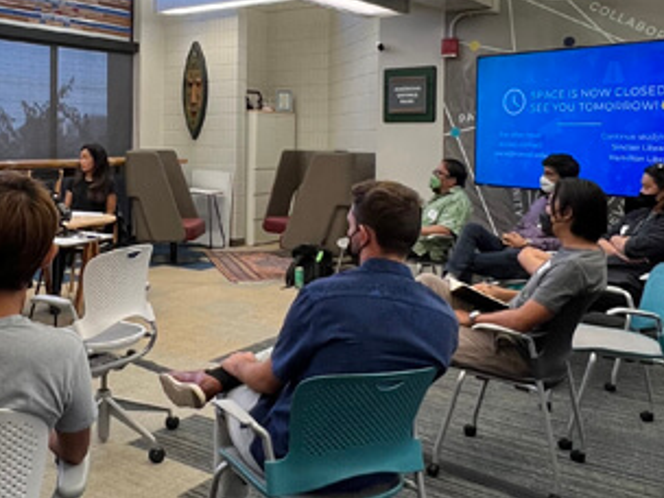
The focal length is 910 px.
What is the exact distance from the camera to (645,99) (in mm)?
6753

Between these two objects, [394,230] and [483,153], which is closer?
[394,230]

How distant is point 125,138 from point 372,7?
3.46m

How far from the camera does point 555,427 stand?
427cm

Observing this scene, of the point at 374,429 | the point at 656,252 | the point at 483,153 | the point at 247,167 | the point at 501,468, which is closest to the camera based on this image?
the point at 374,429

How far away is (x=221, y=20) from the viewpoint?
994 centimetres

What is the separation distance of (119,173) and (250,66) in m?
2.24

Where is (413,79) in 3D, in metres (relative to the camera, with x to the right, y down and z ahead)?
(0.68, -1.46, 8.29)

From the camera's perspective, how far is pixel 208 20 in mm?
9991

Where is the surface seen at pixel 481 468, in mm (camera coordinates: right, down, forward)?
(567, 850, 3637)

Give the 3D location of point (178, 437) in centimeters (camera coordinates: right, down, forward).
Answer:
(-64, 79, 376)

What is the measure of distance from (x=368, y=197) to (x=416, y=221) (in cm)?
14

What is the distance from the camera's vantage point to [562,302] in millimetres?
3307

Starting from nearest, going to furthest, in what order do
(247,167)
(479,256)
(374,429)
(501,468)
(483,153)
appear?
(374,429) → (501,468) → (479,256) → (483,153) → (247,167)

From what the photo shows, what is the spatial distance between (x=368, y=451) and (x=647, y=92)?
17.1 feet

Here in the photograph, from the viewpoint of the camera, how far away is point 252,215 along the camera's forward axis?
33.4 feet

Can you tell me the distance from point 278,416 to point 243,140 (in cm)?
804

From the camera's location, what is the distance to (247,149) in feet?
33.3

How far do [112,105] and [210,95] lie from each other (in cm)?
109

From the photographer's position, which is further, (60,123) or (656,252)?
(60,123)

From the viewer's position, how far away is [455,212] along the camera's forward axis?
6719 mm

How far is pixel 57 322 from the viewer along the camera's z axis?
357 centimetres

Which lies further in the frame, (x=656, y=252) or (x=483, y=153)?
(x=483, y=153)
